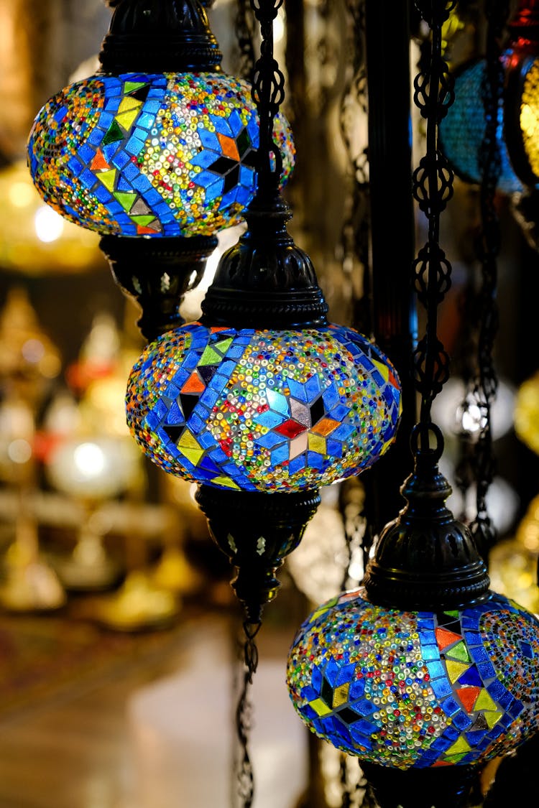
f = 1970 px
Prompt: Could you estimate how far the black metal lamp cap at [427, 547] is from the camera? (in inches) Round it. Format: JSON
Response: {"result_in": 45}

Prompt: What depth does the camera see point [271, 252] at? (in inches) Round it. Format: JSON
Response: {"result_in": 47}

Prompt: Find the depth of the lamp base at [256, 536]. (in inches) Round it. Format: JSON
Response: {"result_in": 49}

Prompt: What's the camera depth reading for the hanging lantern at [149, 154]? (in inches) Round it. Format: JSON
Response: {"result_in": 49}

